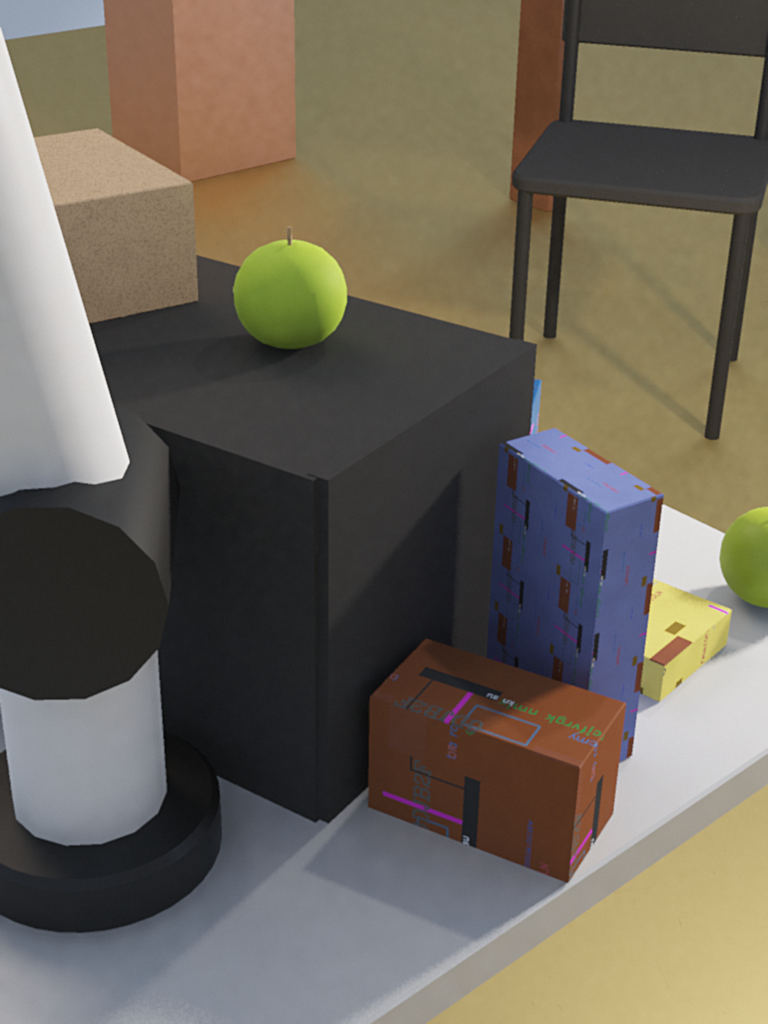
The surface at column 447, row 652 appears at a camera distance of 0.83 metres.
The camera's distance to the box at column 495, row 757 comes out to 0.77 metres.
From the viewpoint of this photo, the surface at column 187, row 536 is 0.79 metres away.
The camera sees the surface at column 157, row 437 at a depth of 0.75 metres.
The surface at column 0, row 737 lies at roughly 0.88 metres from the camera.
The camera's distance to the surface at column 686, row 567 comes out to 1.06 metres.
